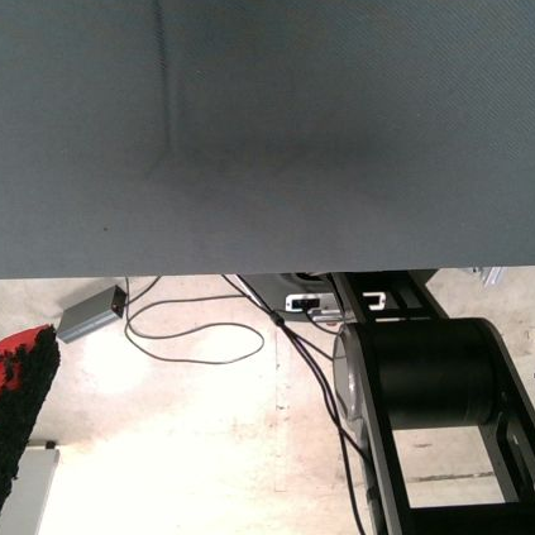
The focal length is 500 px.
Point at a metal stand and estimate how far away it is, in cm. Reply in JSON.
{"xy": [415, 367], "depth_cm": 53.3}
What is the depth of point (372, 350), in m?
0.539
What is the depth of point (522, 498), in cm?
47.9
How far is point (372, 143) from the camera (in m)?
0.205
